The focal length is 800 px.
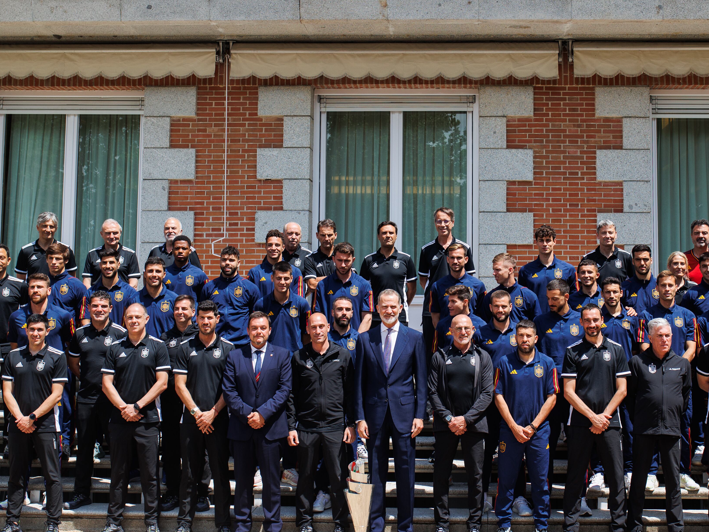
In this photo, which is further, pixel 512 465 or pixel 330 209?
pixel 330 209

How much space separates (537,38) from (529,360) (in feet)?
13.9

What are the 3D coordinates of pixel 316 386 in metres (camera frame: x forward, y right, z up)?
(6.60, -0.31, -0.99)

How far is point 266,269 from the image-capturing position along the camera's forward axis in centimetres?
802

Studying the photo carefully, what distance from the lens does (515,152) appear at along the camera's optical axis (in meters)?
9.33

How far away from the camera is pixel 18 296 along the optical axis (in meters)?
7.95

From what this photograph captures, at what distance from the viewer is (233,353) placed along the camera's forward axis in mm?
6686

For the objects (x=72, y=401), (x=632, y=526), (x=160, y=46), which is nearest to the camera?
(x=632, y=526)

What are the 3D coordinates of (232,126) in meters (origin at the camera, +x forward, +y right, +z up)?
(9.66, -1.47, 1.69)

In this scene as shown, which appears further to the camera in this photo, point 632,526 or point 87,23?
point 87,23

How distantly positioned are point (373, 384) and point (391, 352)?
303mm

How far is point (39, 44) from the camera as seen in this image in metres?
9.53

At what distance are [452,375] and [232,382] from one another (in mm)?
1808

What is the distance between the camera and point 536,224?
30.4 feet

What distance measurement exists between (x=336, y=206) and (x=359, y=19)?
2.34m

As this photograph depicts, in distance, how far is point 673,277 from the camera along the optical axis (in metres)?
7.00

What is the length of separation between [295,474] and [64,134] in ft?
18.4

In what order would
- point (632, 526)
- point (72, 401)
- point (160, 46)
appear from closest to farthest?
point (632, 526), point (72, 401), point (160, 46)

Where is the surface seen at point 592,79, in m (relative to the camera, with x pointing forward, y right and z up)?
(9.34, 2.84, 2.22)

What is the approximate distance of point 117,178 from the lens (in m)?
10.1

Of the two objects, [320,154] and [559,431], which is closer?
[559,431]

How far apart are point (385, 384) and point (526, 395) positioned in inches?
46.1

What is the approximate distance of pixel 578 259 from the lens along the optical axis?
9.19 meters
